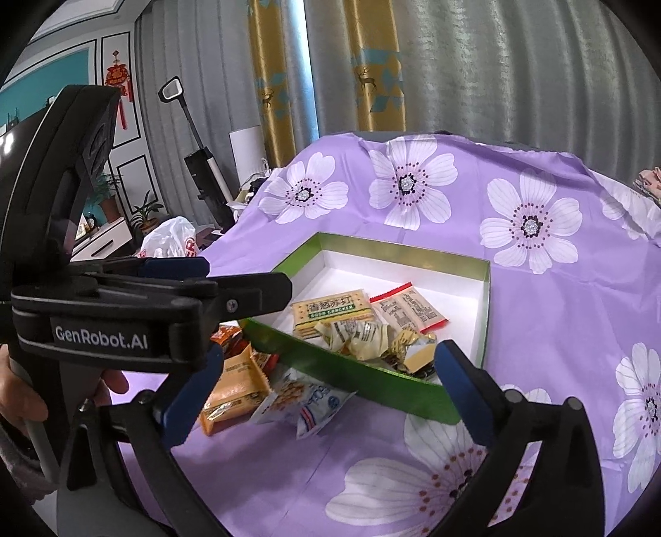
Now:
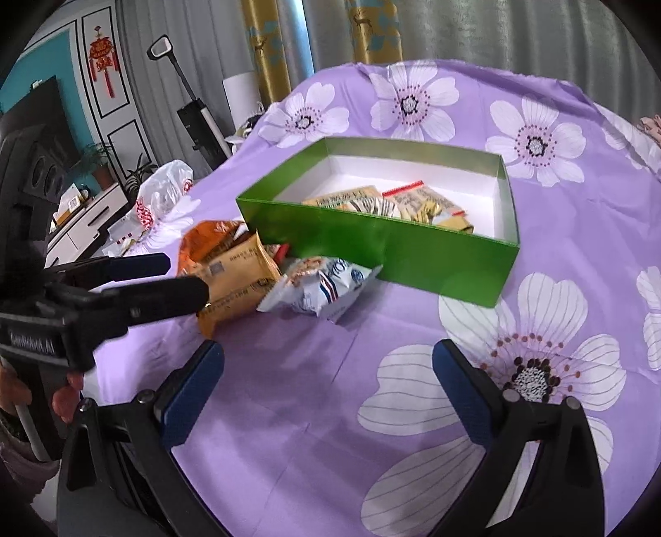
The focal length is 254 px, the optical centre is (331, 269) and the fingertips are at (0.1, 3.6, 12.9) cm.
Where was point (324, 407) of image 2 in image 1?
[300, 500]
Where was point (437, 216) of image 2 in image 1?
[412, 345]
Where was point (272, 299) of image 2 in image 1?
[261, 414]
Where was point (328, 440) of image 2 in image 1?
[302, 523]
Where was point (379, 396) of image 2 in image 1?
[345, 495]
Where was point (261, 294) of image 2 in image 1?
[253, 405]
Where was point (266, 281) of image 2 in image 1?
[257, 394]
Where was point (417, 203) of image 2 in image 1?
[401, 313]
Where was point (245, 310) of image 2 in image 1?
[239, 415]
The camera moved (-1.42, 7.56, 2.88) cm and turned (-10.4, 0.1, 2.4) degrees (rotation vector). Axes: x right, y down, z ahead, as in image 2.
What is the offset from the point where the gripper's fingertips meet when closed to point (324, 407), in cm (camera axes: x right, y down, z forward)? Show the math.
Same point in image 1: (300, 500)
Lens distortion: too large to triangulate
Depth ≈ 15.3 cm
Right of the camera ≈ -0.5 cm
Down from the camera ≈ 9.3 cm
From the fingertips = (right, down, depth) − fingertips = (-0.5, 9.3, 15.3) − (0.1, 3.6, 12.9) = (-0.6, 5.7, 2.4) cm
Between the fingers? no
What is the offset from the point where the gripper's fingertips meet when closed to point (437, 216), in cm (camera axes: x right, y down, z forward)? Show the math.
Same point in image 1: (412, 345)
Lens distortion: too large to triangulate
Depth ≈ 21.1 cm
Right of the camera ≈ 9.5 cm
Down from the camera ≈ -4.8 cm
From the fingertips = (right, down, depth) − fingertips = (9.5, -4.8, 21.1) − (0.1, 3.6, 12.9) = (9.4, -8.4, 8.2) cm
Between the fingers? no
